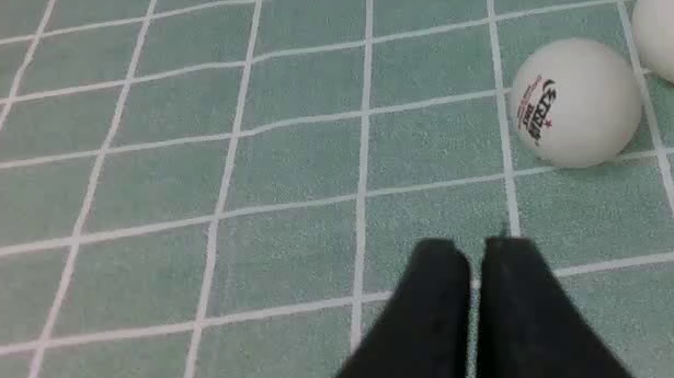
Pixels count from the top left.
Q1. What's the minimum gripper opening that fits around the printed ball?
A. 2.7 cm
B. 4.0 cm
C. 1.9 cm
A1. B. 4.0 cm

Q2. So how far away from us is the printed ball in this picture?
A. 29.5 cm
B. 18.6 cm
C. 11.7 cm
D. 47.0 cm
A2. A. 29.5 cm

